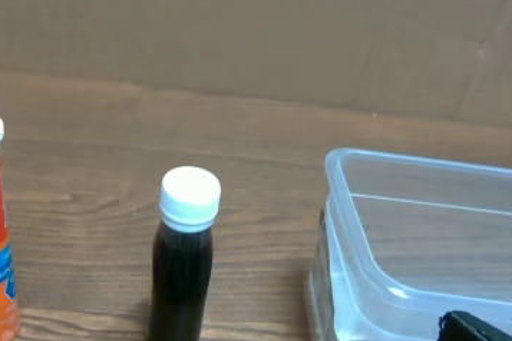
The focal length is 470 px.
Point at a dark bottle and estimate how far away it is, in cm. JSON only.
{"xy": [190, 192], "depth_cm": 22.4}
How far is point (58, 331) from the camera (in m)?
0.278
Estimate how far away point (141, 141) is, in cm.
48.5
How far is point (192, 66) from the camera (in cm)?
60.1
